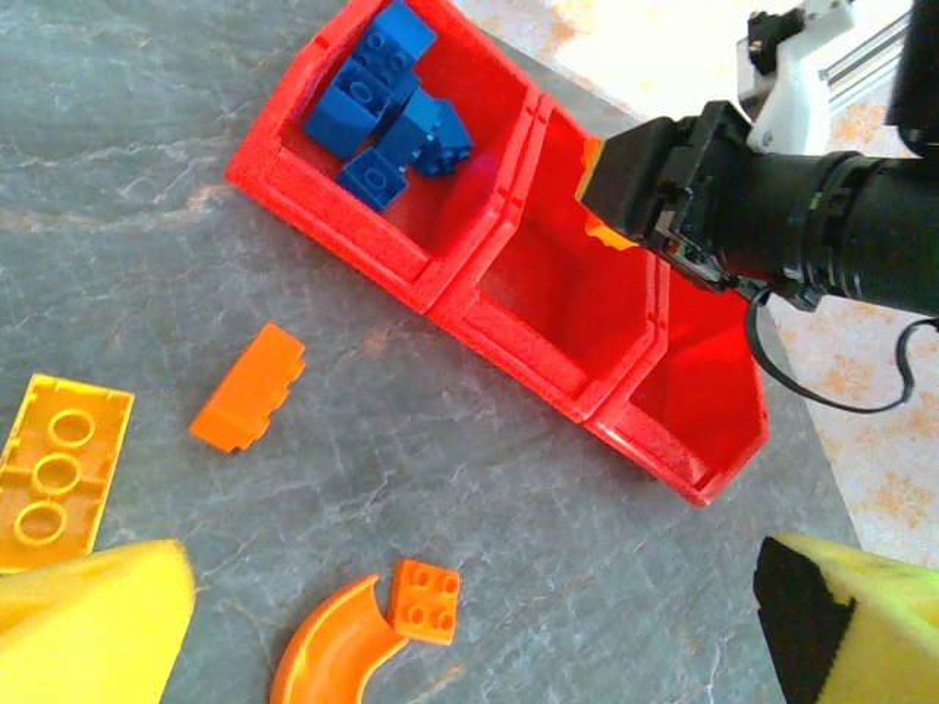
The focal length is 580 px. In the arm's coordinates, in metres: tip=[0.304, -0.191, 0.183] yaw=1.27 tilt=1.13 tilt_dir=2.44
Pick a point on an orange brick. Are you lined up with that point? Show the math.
Orange brick: pixel (426, 590)
Going straight down, the gripper lands at: (180, 633)
Offset right in the picture: about 0.100 m
Offset up in the picture: about 0.023 m
Picture right, in the arm's axes = (cos(yaw), sin(yaw)) = (cos(1.27), sin(1.27)) = (0.296, 0.955)
Picture up, in the arm's axes = (-sin(yaw), cos(yaw)) = (-0.955, 0.296)
Move = offset right * picture right + offset up * picture up = 0.100 * (0.296, 0.955) + 0.023 * (-0.955, 0.296) = (0.008, 0.102) m
Goal = tip + move = (0.304, -0.191) + (0.008, 0.102) = (0.312, -0.089) m
Length of the move = sqrt(0.008^2 + 0.102^2) = 0.102 m
Lined up (within 0.02 m)? 0.102 >= 0.02, so no
